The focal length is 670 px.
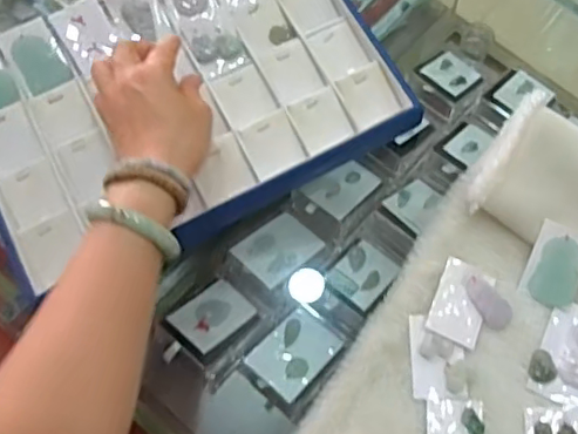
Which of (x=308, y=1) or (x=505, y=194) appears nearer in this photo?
(x=505, y=194)

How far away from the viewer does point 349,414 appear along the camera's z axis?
506 millimetres

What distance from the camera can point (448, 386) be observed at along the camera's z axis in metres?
0.514

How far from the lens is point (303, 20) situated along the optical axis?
0.618 meters

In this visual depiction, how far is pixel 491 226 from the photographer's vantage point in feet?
1.789

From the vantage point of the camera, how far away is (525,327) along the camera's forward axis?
522 mm

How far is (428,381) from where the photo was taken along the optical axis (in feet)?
1.689

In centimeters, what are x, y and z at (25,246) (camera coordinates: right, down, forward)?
(-20.6, 2.3, 55.6)

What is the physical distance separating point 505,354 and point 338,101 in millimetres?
255

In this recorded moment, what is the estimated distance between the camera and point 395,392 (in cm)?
51.4

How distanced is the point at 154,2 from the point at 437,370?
406mm

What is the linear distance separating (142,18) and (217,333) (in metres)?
0.293

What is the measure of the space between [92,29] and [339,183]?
0.266m

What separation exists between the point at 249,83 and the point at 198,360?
246 millimetres

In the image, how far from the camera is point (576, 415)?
1.631 ft

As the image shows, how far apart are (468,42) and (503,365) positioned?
392 millimetres

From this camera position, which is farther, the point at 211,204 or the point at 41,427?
the point at 211,204

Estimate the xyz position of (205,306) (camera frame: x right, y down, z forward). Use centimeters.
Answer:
(-7.4, 8.1, 62.5)

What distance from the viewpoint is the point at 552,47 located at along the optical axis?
89.8cm

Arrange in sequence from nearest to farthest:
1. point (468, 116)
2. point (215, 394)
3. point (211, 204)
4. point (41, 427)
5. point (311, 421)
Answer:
point (41, 427)
point (311, 421)
point (211, 204)
point (215, 394)
point (468, 116)

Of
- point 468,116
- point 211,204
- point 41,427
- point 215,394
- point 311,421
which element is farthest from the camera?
point 468,116

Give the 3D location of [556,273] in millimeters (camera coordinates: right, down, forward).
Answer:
(216, 46, 526)

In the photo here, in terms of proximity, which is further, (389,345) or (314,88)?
(314,88)
